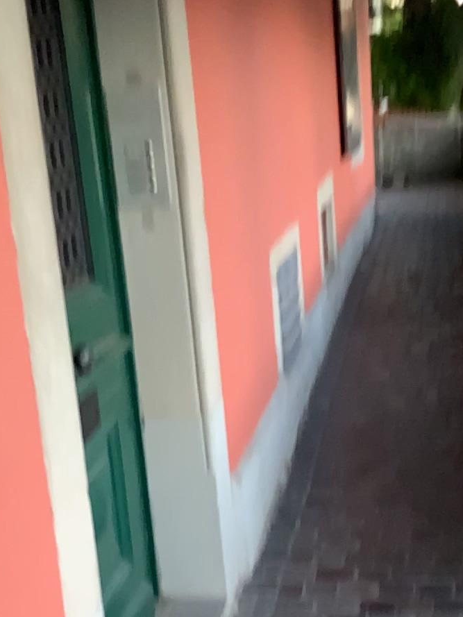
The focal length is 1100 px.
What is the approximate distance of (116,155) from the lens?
271 cm

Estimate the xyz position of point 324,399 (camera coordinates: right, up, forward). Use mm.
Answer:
(406, -397, 4791)

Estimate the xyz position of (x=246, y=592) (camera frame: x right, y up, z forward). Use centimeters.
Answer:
(4, -80, 307)

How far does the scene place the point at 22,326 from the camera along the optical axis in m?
1.60

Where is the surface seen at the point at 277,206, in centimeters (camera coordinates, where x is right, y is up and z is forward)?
(18, 39, 426)

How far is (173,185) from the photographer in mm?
2747

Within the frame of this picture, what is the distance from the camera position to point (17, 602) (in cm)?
151

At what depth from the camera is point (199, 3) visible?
117 inches

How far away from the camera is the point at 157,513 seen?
2750 mm

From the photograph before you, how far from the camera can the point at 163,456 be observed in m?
2.76

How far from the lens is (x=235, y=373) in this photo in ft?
11.4

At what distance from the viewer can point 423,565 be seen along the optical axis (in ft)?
10.3
